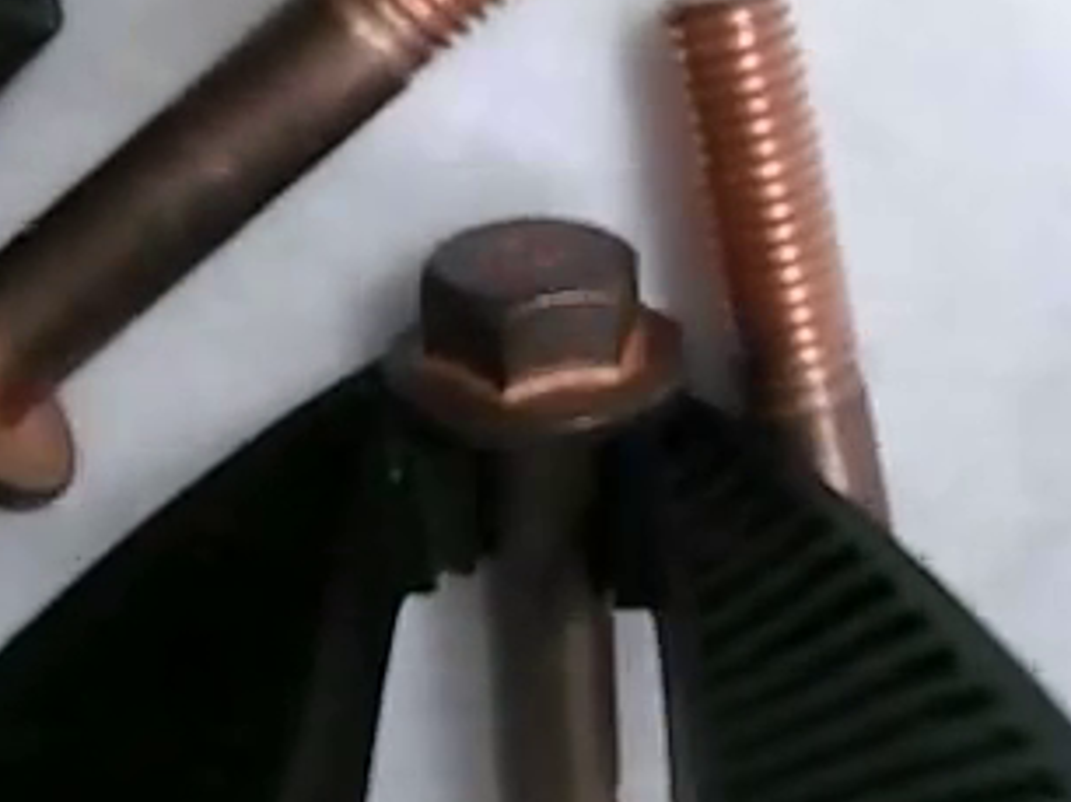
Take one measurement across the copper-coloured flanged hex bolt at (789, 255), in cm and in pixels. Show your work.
Real span ≈ 1.0 cm
Edges: (723, 270), (839, 244)
Span in pixels = √((839 - 723)² + (270 - 244)²) = 119 px
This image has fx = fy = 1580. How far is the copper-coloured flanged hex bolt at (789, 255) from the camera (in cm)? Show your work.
Depth = focal length · real span / span in pixels = 1580 · 1.0 / 119 = 13.3 cm
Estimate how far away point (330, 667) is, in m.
0.098
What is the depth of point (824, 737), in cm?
9.1
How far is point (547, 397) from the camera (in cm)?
12.2
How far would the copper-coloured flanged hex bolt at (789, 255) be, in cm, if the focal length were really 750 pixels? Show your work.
Depth = focal length · real span / span in pixels = 750 · 1.0 / 119 = 6.3 cm
